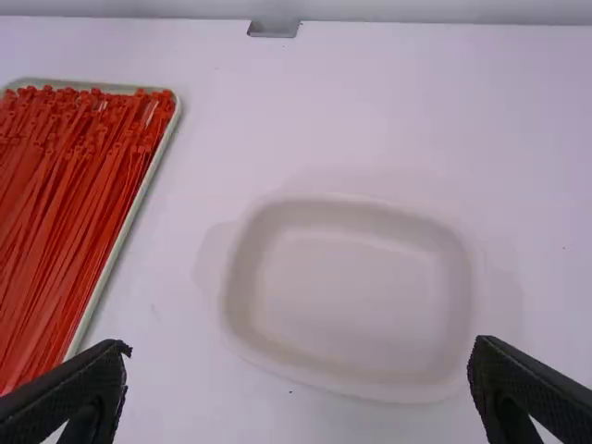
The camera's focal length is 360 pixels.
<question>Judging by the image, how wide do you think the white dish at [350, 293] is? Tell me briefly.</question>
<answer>roughly 18.3 centimeters</answer>
